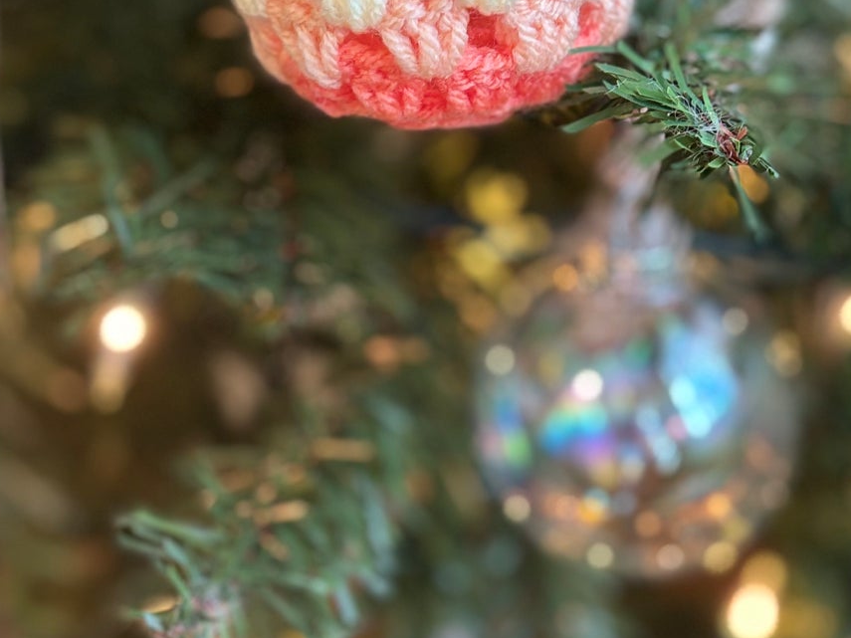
Prompt: What is the distance between the camera and the clear glass ornament seen at (637, 406)?
Response: 400 millimetres

Prompt: What's the range from the camera to point (352, 66)?
Response: 296 millimetres

Prompt: I'm trying to figure out if point (621, 280) or point (839, 589) is closer to the camera. Which?
Response: point (621, 280)

Prompt: What's the distance between the clear glass ornament seen at (637, 406) and point (352, 66)?
Response: 135 millimetres

Prompt: I'm wondering how far point (621, 280) is from point (569, 423).
Response: 32 millimetres

Prompt: Estimate how far from the lens point (569, 423) is.
Response: 401 millimetres

